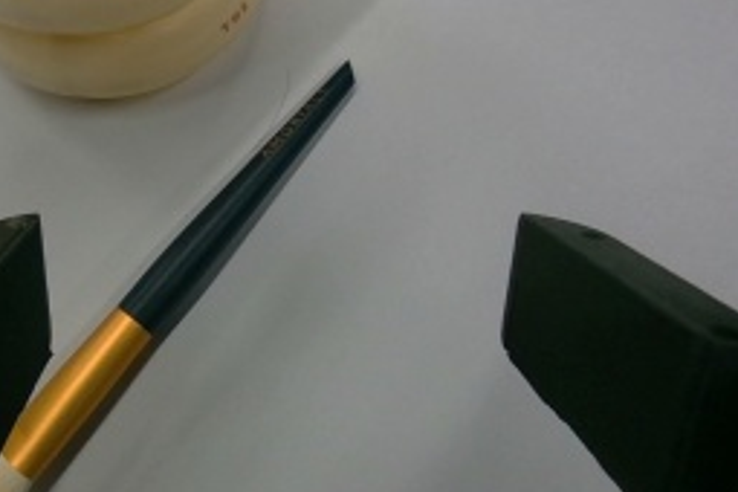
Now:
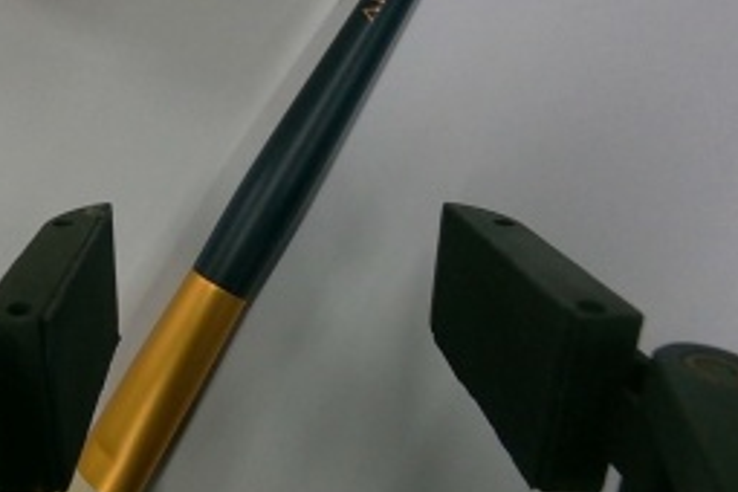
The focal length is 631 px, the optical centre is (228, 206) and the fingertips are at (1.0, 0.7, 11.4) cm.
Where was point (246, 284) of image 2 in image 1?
[155, 320]
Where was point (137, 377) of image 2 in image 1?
[59, 382]
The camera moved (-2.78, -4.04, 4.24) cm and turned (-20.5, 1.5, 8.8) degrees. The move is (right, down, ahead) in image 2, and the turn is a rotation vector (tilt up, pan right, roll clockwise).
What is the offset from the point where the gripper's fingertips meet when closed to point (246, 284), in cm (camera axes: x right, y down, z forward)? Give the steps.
Same point in image 1: (155, 320)
Lens distortion: small
Without the rotation = (155, 320) rotated by (20.5, -1.5, -8.8) degrees = (139, 104)
Disparity in y = 104 - 284 = -180 px
Pixels from centre = 104 - 206 = -102 px
Depth = (focal length * move down - pixels from centre * move ahead) / disparity = (631 * (-4.04) - (-102) * 4.24) / (-180) = (-2549.24 - (-432.48)) / (-180) = -2116.76 / (-180) = 11.8 cm
Right of the camera = (x - centre x) * depth / focal length = (246 - 228) * 11.8 / 631 = 0.3 cm
Down from the camera = (y - centre y) * depth / focal length = (284 - 206) * 11.8 / 631 = 1.5 cm
From the fingertips = (right, down, depth) - fingertips = (0.3, 1.5, 11.8) - (1.0, 0.7, 11.4) = (-0.7, 0.8, 0.4) cm
Between the fingers? yes
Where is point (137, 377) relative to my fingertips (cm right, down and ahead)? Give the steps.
Same point in image 1: (59, 382)
Lens distortion: small
Without the rotation = (59, 382) rotated by (20.5, -1.5, -8.8) degrees = (59, 177)
Disparity in y = 177 - 377 = -200 px
Pixels from centre = 177 - 206 = -29 px
Depth = (focal length * move down - pixels from centre * move ahead) / disparity = (631 * (-4.04) - (-29) * 4.24) / (-200) = (-2549.24 - (-122.96)) / (-200) = -2426.28 / (-200) = 12.1 cm
Right of the camera = (x - centre x) * depth / focal length = (137 - 228) * 12.1 / 631 = -1.7 cm
Down from the camera = (y - centre y) * depth / focal length = (377 - 206) * 12.1 / 631 = 3.3 cm
From the fingertips = (right, down, depth) - fingertips = (-1.7, 3.3, 12.1) - (1.0, 0.7, 11.4) = (-2.7, 2.6, 0.7) cm
Between the fingers? no
